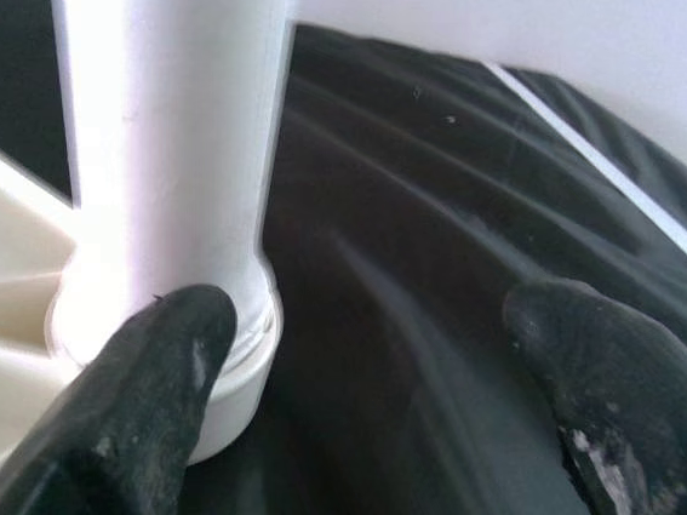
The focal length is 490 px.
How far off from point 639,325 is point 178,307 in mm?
72

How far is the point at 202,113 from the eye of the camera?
0.271 feet

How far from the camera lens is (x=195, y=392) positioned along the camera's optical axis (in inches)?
2.95

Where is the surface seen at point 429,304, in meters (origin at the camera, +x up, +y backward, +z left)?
(-0.021, -0.217, -0.038)

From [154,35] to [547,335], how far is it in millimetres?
81

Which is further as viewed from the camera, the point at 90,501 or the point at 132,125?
the point at 132,125

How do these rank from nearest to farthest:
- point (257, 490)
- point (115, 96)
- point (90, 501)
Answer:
point (90, 501)
point (115, 96)
point (257, 490)

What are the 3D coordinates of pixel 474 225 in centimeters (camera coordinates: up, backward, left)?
(1.8, -28.5, -7.6)

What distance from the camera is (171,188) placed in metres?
0.088

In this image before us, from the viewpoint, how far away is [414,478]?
0.488ft

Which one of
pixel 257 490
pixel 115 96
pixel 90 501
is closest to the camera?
pixel 90 501

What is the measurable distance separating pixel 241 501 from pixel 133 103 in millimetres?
102

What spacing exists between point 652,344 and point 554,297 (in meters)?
0.020

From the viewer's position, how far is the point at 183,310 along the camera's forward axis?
0.080 meters

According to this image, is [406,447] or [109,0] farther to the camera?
[406,447]

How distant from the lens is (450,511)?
142 millimetres

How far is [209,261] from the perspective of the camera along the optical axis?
0.325ft

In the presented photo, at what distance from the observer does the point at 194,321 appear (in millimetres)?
80

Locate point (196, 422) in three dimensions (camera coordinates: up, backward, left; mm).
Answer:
(-26, -76, 23)

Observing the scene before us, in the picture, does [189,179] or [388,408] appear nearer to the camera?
[189,179]

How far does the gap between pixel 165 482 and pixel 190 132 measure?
55 millimetres

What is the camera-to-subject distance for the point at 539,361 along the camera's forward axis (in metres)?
0.087
